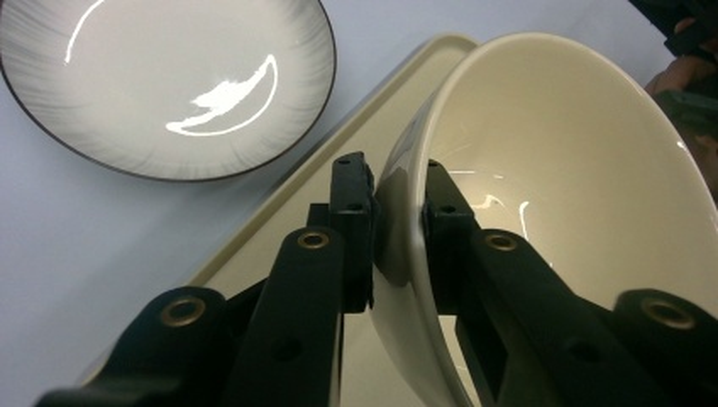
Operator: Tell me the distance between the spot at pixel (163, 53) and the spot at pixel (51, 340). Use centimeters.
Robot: 17.7 cm
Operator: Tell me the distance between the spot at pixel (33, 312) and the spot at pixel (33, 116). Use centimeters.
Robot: 10.0 cm
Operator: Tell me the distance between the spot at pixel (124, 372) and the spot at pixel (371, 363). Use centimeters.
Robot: 19.8 cm
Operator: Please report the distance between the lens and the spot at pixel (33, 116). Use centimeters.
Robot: 18.2 cm
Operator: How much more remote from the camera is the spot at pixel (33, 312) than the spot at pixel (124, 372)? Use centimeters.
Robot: 14.1 cm
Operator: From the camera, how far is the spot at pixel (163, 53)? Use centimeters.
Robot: 23.6 cm
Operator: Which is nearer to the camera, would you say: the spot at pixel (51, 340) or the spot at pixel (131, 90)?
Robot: the spot at pixel (51, 340)
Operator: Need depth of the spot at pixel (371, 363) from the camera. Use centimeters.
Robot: 22.5 cm
